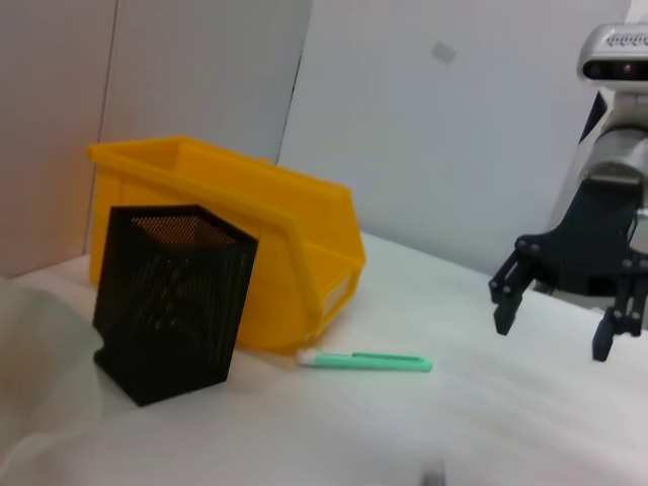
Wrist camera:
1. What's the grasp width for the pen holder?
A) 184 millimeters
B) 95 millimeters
B)
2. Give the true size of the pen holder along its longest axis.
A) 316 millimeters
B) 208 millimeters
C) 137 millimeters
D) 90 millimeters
C)
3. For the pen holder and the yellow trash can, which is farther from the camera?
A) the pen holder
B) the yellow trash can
B)
